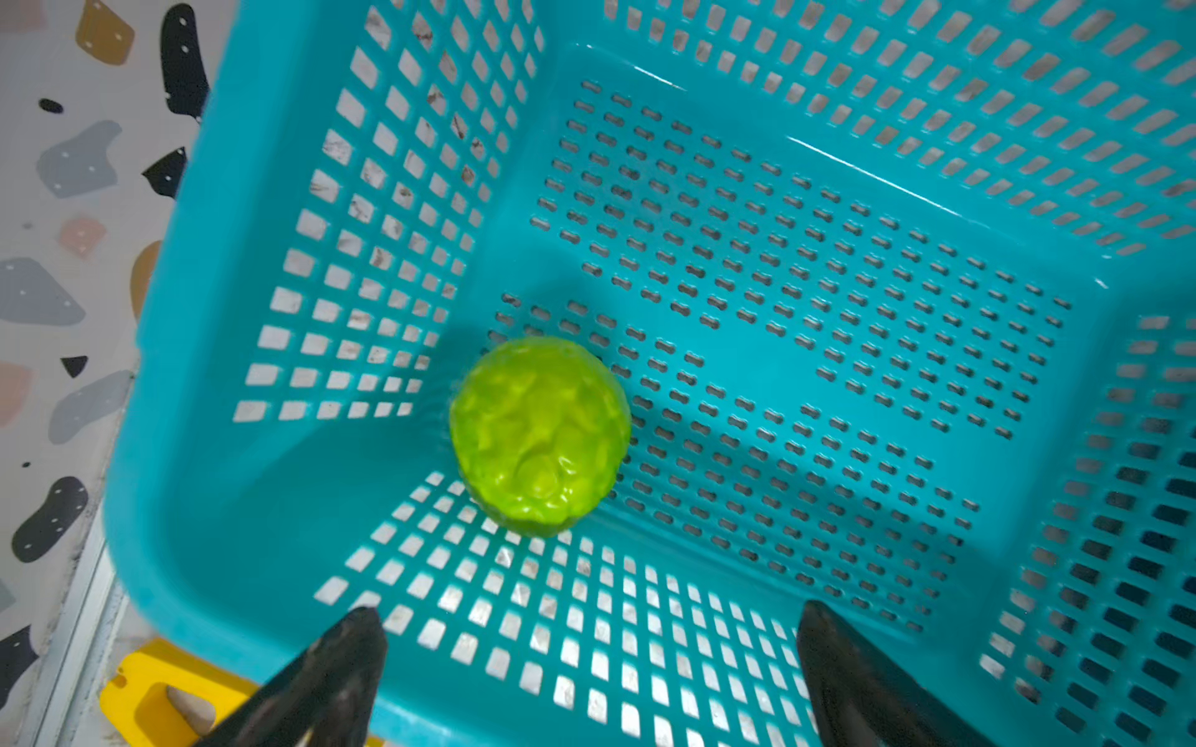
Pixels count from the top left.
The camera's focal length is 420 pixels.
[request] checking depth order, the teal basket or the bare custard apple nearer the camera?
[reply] teal basket
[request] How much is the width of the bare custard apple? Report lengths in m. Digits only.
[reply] 0.06
